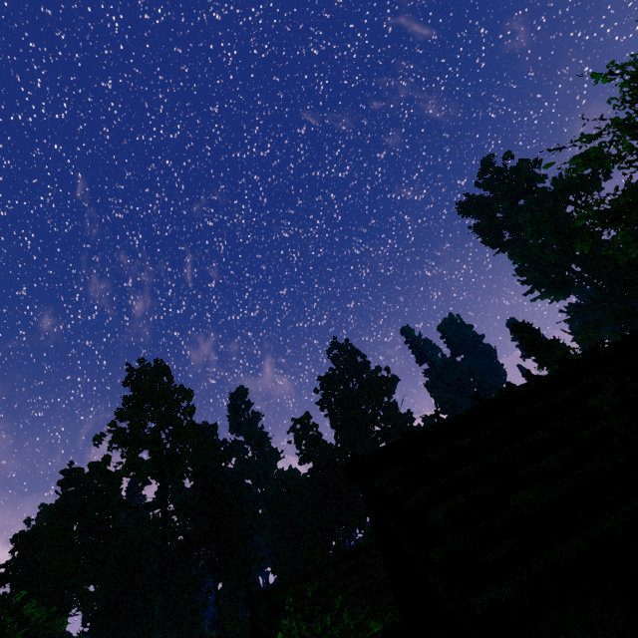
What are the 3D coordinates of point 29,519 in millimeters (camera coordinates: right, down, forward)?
(-56256, 39021, 61969)

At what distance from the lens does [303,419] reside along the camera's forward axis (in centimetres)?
7131

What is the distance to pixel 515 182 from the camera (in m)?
72.4

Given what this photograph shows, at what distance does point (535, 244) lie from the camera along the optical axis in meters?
67.2

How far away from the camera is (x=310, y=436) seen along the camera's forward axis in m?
68.6

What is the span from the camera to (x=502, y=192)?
71.6 m

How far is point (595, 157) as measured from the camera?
5725 cm

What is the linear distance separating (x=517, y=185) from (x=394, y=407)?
58.1 metres

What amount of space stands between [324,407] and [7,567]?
51910mm

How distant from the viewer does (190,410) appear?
59312 millimetres

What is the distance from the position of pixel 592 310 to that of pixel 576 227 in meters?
19.8

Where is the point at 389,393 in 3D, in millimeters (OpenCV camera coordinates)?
(16565, 17505, 75188)

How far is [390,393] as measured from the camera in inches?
2899

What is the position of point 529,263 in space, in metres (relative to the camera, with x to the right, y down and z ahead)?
(50.44, -13.24, 76.31)

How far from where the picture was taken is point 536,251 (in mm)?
67188
